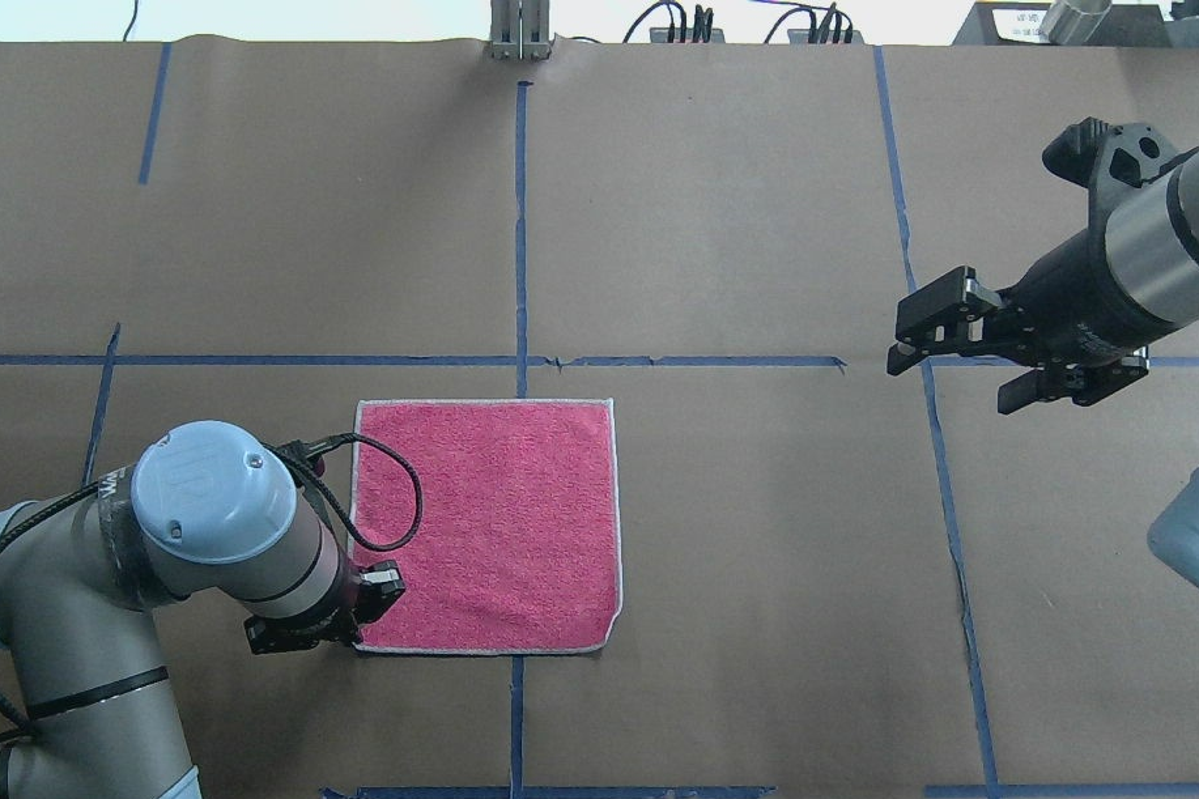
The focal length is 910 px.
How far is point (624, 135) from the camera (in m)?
0.992
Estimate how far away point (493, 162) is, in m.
0.981
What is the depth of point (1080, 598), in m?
0.820
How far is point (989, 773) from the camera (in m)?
0.765
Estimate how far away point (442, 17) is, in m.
1.195
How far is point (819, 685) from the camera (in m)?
0.789
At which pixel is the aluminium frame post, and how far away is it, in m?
(519, 30), 0.992 m
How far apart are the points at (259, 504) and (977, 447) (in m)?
0.678
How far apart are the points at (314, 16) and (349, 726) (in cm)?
92.2
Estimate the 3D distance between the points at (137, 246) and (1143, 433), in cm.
100.8
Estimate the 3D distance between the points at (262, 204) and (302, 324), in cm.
15.4
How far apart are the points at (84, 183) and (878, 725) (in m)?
0.952
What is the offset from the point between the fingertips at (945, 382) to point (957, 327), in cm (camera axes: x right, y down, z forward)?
-2.2, -2.9, -6.6
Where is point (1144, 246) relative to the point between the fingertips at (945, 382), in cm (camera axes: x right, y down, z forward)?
1.3, -5.0, -19.8
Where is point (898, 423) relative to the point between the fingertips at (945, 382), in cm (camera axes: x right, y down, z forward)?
5.2, 1.8, 22.0
